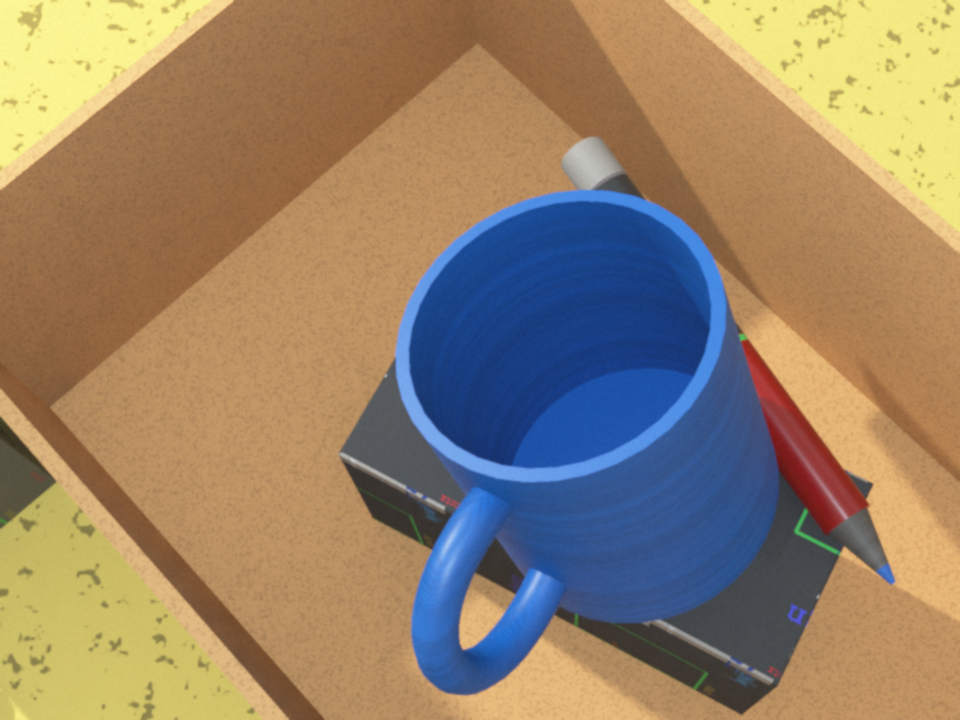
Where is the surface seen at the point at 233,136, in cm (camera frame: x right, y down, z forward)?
(-7.4, -6.7, 44.4)

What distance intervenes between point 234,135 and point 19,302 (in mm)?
80

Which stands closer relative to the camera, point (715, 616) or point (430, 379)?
point (430, 379)

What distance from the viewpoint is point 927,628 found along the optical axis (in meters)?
0.447

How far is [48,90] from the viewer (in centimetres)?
52.5

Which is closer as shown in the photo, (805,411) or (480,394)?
(480,394)

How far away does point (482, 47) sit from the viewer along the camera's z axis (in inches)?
20.41

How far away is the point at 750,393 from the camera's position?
325mm

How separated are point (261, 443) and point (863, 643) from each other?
197mm

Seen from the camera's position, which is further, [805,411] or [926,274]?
[805,411]

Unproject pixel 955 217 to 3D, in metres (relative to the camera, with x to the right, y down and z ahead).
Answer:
(0.158, -0.047, 0.492)

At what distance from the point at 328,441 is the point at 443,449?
177 millimetres

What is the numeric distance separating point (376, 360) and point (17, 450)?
0.377 feet

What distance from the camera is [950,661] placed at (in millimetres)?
443

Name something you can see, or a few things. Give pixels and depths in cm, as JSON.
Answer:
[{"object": "mug", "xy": [572, 381], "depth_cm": 38.5}]

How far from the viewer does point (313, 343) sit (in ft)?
1.595

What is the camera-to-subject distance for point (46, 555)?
1.545 ft

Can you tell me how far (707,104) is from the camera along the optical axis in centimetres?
41.1
